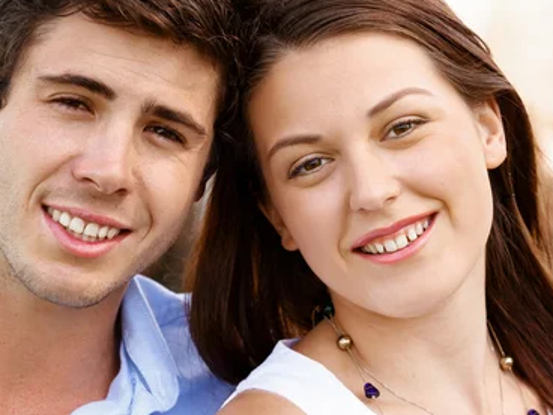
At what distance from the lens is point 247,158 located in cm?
252

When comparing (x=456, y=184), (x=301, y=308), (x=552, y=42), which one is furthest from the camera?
(x=552, y=42)

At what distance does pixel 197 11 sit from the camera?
239 centimetres

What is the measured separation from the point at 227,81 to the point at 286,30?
0.66 feet

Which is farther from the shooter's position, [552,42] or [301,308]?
[552,42]

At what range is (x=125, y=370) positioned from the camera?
2.60m

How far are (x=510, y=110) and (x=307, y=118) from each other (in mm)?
647

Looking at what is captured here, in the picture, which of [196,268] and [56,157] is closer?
[56,157]

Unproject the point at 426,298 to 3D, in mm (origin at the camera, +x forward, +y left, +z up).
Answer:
(2309, -312, -190)

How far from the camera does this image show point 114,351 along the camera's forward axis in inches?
108

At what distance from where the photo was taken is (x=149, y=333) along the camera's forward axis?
271cm

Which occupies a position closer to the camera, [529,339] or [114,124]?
[114,124]

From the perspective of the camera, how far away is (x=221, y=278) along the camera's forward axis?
2704mm

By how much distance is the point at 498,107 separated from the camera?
2.59 m

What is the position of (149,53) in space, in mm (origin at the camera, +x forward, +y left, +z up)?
(2376, 271, 329)

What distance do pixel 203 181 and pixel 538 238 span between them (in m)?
0.92

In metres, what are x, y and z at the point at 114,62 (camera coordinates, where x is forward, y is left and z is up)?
(2.35, 0.34, 0.31)

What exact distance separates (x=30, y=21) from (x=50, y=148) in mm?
300

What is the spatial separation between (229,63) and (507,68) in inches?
97.2

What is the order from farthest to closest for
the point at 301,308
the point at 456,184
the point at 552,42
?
the point at 552,42, the point at 301,308, the point at 456,184

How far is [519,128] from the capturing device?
2710 mm

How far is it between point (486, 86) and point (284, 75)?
48 cm

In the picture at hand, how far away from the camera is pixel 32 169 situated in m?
2.39
